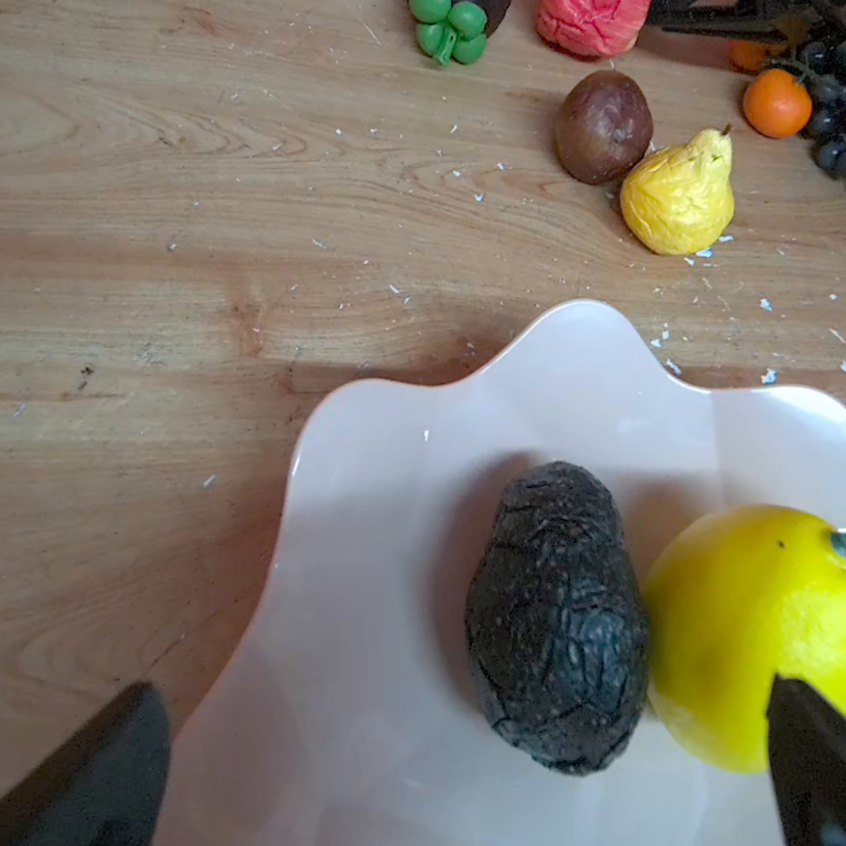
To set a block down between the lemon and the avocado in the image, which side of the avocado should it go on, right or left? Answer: Right.
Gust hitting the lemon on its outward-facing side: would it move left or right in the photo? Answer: Left.
